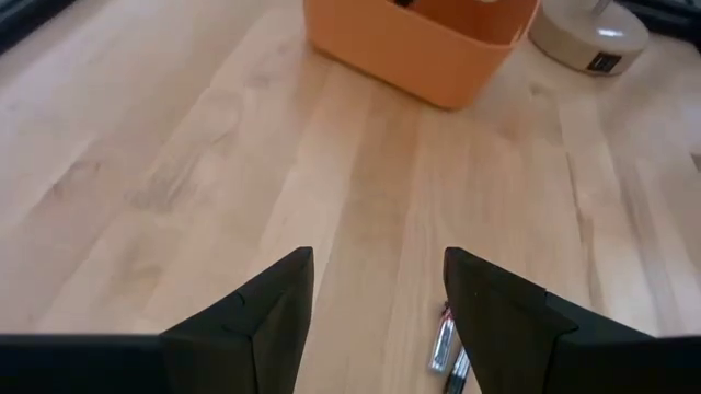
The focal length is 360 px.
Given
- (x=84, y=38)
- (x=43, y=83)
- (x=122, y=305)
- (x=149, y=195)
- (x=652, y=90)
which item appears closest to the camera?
(x=122, y=305)

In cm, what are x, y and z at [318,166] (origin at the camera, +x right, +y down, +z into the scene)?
(-2.7, -2.5, 26.8)

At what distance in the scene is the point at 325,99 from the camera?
309 mm

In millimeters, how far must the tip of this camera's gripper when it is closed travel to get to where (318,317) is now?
115

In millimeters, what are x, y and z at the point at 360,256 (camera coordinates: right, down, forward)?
(5, 37, 234)

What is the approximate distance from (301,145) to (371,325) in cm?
14.4

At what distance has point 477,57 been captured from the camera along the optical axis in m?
0.270

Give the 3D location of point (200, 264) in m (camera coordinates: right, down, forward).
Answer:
(-0.092, 0.038, 0.214)

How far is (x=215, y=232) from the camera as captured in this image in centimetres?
22.6

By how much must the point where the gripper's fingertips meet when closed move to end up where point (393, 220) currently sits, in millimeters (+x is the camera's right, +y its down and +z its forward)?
(19, -5, 144)

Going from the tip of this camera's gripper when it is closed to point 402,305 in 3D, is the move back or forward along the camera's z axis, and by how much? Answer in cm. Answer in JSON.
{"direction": "forward", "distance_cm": 11.1}

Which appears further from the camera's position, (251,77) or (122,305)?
(251,77)

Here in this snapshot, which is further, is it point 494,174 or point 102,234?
point 494,174

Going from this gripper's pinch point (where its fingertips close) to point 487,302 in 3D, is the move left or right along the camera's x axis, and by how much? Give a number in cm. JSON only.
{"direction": "right", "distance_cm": 2.0}

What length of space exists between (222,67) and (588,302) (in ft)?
1.121

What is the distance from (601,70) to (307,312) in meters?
0.463

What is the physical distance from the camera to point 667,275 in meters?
0.267

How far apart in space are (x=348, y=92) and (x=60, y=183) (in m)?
0.224

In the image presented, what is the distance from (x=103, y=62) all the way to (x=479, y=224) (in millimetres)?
328

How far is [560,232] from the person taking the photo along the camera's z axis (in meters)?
0.272

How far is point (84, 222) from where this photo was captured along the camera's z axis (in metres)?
0.215

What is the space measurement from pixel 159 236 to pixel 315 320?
0.360 feet

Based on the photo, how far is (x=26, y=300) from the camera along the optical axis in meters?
0.187

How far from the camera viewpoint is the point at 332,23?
30.8 cm

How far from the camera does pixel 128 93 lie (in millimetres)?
276

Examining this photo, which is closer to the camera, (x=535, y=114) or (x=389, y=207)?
(x=389, y=207)

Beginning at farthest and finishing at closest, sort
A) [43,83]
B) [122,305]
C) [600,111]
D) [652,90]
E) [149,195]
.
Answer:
[652,90] → [600,111] → [43,83] → [149,195] → [122,305]
